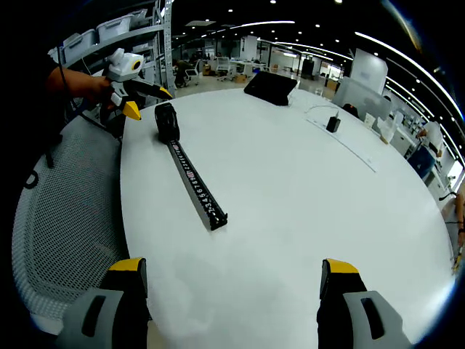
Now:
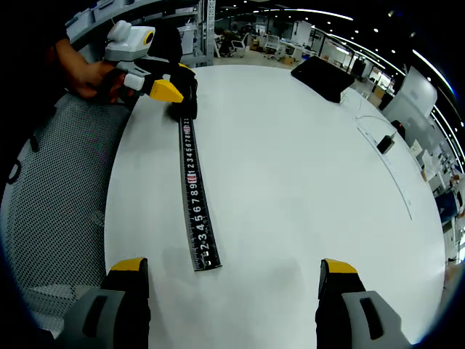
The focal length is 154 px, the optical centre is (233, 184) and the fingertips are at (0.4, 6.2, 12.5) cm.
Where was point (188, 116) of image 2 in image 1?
[173, 138]
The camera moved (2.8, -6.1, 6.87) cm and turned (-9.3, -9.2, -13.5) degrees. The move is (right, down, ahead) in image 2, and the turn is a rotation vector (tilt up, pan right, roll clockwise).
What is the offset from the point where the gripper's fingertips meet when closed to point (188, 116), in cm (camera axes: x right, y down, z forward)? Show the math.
In image 1: (173, 138)
Lens distortion: small
Corrected for the turn = (173, 138) rotated by (9.3, 9.2, 13.5) degrees = (212, 101)
Shift in x = 212 - 188 = 24 px
Pixels from centre = 212 - 233 = -21 px
Depth = (focal length × move right - pixels from centre × move ahead) / shift = (154 × 2.8 - (-21) × 6.87) / 24 = (431.2 - (-144.27)) / 24 = 575.47 / 24 = 24.0 cm
Right of the camera ≈ -7.8 cm
Down from the camera ≈ -11.7 cm
Offset = (right, down, depth) - fingertips = (-7.8, -11.7, 24.0) - (0.4, 6.2, 12.5) = (-8.2, -17.9, 11.5) cm
Would the fingertips close on that exact spot? no
